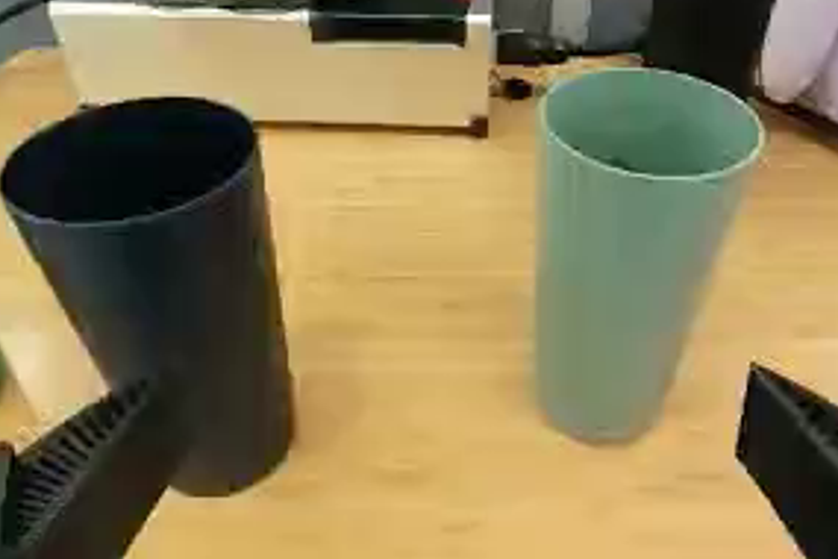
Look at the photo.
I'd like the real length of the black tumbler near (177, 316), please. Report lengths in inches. Probably 6.9 in.
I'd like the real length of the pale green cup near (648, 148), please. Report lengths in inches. Probably 6.8 in.
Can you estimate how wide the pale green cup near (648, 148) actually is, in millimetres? My estimate is 72 mm.
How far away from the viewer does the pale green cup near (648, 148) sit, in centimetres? Approximately 33.3 cm.
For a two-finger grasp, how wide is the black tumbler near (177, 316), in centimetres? 7.8 cm wide.
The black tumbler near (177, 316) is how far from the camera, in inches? Around 10.1 in.
